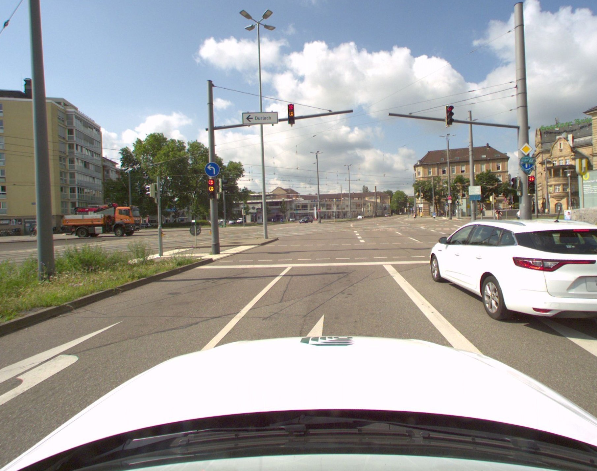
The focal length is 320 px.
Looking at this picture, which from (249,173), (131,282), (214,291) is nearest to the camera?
(214,291)

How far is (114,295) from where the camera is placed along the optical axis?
6.76 m

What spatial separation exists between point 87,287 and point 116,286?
1.59 ft

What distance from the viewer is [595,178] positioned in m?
22.8

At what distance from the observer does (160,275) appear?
28.0ft

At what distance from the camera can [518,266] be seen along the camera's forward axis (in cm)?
401

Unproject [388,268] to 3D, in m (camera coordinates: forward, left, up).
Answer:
(8.95, -2.59, -0.94)

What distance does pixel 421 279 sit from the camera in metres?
7.46

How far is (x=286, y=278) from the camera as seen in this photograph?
8.15 meters

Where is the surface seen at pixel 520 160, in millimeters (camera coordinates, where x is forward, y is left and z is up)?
(13293, -9926, 3274)

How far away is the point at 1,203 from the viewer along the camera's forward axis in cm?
5674

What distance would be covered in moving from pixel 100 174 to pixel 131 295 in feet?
272

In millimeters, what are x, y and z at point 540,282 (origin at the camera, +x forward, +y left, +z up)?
(3766, -3006, -573)

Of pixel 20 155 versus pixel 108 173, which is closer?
pixel 20 155

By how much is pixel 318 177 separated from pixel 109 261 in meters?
54.0

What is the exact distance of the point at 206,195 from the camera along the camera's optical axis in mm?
76325

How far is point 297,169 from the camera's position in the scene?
88.5 feet

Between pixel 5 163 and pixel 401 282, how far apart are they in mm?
71722

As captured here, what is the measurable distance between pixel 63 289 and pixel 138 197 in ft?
208

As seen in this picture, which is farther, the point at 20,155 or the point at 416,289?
the point at 20,155

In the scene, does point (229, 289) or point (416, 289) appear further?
point (229, 289)

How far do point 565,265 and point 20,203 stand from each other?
7294 centimetres

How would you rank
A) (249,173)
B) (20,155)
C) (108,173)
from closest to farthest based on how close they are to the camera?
1. (249,173)
2. (20,155)
3. (108,173)
